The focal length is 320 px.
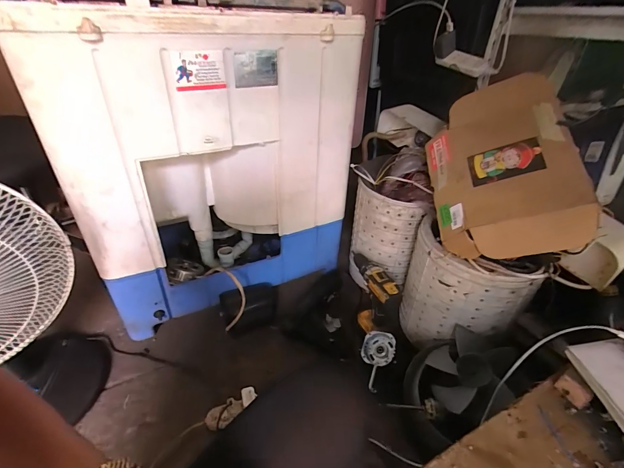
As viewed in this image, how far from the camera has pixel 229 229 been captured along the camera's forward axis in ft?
3.712

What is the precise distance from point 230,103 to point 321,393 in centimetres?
71.7

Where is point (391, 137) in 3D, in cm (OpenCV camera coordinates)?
(24.9, -30.1, 101.0)

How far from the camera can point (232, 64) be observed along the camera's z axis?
66.0cm

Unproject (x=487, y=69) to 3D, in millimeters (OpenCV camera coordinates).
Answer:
(417, -390, 765)

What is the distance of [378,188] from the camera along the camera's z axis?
0.937 metres

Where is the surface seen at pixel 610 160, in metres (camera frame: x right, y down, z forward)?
(0.571, -0.141, 0.616)

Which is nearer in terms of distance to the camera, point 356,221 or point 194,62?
point 194,62

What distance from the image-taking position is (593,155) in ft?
2.035

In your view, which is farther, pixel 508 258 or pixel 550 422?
pixel 508 258

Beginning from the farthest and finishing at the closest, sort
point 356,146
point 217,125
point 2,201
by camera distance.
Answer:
point 356,146 > point 217,125 > point 2,201

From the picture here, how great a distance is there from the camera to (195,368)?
849mm

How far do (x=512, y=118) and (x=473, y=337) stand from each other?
50.0cm

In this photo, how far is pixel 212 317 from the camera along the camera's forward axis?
38.49 inches

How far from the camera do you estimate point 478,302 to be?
0.693 meters

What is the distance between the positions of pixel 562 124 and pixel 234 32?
2.131 feet

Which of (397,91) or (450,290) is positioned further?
(397,91)

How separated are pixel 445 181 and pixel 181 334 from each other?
821mm

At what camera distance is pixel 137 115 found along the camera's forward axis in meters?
0.633

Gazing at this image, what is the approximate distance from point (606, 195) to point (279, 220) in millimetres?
755

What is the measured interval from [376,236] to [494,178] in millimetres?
364

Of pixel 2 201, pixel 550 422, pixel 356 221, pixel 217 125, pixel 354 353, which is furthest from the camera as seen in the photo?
pixel 356 221

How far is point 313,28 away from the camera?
68.7 cm
